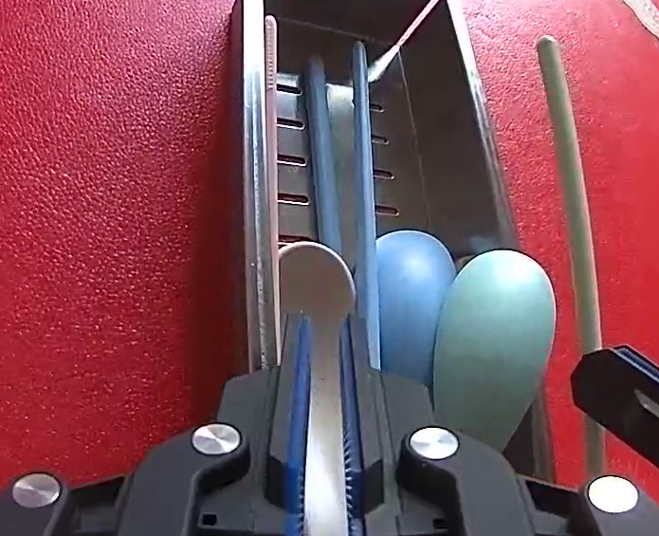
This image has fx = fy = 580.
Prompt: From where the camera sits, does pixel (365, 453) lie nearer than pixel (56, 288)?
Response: yes

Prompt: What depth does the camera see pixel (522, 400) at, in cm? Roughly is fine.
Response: 17 centimetres

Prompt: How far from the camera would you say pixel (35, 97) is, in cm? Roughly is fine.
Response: 18 centimetres

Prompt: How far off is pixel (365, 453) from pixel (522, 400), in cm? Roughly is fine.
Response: 10 centimetres

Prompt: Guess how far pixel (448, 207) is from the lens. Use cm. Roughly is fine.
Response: 22 centimetres

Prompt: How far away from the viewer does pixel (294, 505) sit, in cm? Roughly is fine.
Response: 8 centimetres

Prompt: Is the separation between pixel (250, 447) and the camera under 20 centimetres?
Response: yes

